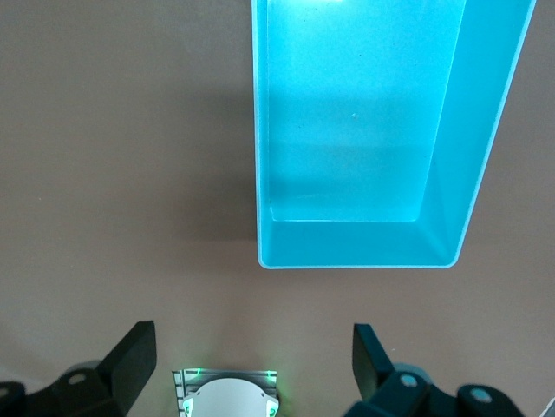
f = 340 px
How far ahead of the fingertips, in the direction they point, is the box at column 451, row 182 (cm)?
Around 24.2 centimeters to go.
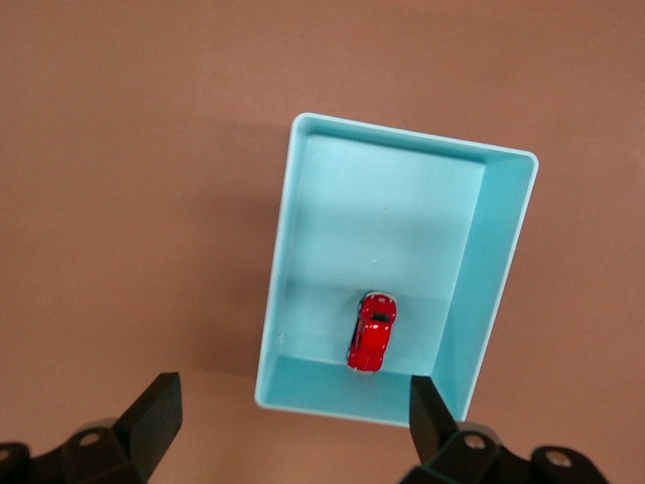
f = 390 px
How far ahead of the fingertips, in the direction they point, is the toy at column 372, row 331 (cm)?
Around 30.6 centimeters to go.
